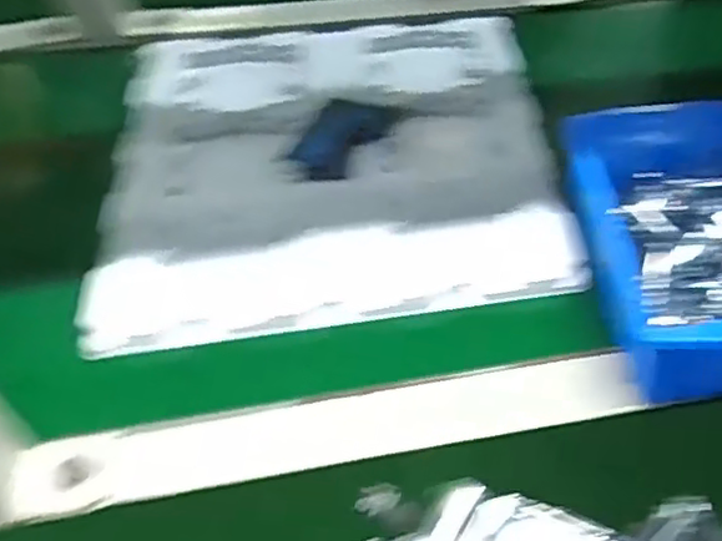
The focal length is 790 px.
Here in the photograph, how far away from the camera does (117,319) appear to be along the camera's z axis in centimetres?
50.0

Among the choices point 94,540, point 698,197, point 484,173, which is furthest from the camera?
point 484,173

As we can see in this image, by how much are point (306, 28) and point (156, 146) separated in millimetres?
178

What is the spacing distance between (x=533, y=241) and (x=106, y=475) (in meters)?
0.266

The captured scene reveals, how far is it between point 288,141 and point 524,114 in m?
0.169

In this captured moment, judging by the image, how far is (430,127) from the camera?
0.587m

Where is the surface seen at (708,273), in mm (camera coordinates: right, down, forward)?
(194, 0, 416)

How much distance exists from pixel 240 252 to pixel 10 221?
75.6 cm

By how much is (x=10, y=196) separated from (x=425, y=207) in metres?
0.806

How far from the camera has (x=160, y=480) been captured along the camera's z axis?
43.3cm

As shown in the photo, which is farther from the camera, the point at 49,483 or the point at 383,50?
the point at 383,50

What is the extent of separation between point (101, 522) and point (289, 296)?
16.2 cm

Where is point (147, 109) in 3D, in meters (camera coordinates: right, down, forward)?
(-0.143, -0.114, 0.647)

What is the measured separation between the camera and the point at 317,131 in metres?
0.586

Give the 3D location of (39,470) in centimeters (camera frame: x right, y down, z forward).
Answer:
(-14.9, 9.9, 42.9)

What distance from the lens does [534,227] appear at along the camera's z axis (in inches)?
19.61

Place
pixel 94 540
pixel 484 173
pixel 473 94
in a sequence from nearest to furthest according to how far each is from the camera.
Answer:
1. pixel 94 540
2. pixel 484 173
3. pixel 473 94

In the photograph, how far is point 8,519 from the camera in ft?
1.382

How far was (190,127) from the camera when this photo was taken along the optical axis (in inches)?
24.76

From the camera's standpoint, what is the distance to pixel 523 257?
48.5cm

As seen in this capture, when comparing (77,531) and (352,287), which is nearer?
(77,531)

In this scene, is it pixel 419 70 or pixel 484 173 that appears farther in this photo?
pixel 419 70

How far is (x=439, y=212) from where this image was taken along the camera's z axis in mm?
527
